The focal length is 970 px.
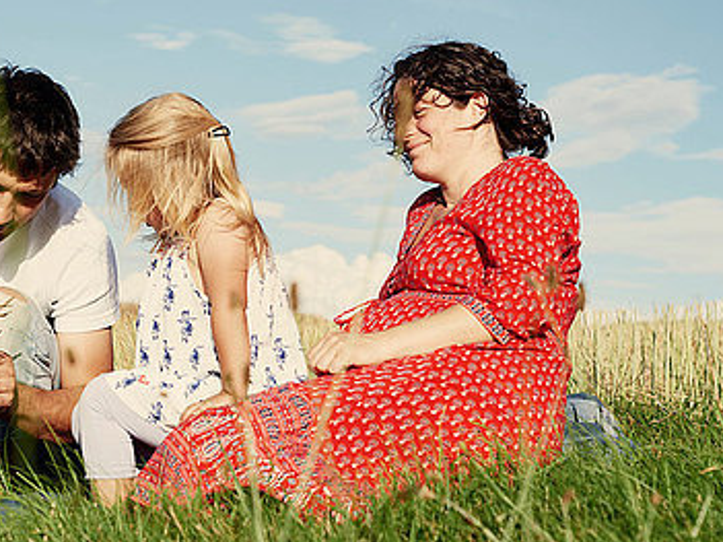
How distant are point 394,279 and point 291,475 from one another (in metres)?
1.06

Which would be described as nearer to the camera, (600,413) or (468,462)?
(468,462)

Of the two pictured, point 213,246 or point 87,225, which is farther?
point 87,225

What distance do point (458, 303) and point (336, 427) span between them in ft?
1.82

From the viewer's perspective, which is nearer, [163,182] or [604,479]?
[604,479]

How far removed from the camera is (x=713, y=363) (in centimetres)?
642

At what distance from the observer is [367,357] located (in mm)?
2883

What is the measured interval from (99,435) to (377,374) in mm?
976

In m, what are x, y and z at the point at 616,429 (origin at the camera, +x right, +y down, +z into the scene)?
(0.96, 0.60, 3.78)

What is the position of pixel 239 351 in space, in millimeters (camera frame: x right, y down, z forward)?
(-390, 257, 3106)

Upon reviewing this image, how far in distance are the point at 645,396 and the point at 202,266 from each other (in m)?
3.50

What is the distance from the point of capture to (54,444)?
3.81m

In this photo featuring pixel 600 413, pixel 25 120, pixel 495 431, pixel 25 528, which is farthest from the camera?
pixel 600 413

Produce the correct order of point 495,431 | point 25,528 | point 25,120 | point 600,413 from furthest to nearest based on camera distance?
point 600,413
point 25,120
point 495,431
point 25,528

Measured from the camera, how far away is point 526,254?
9.70 feet

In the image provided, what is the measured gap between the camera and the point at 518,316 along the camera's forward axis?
2.93 meters

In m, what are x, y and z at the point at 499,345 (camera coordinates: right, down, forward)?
(0.41, 0.22, 2.96)

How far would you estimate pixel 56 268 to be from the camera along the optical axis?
3861 millimetres

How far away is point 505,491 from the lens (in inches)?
93.6

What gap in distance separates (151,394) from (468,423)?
1.11 meters

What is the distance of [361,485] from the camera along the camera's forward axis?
2.63 metres

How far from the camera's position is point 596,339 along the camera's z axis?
293 inches

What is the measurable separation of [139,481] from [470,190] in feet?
4.55
